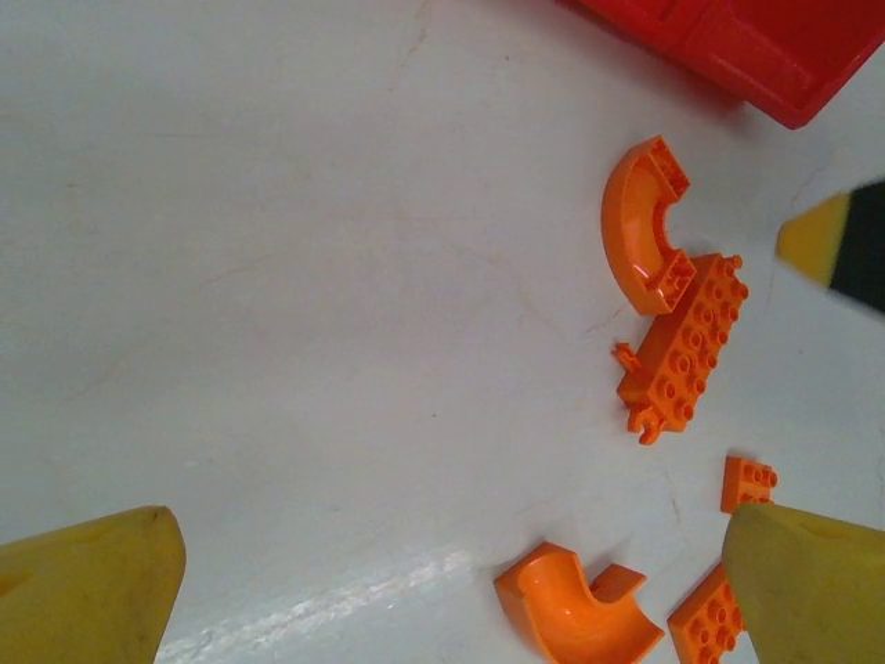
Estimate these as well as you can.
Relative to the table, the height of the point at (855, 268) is 10.4 centimetres.
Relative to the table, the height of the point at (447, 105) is 0.0 centimetres.
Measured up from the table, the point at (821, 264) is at 9.4 centimetres.
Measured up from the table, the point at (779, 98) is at 3.4 centimetres.
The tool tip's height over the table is 10.5 centimetres.
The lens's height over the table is 18.6 centimetres.
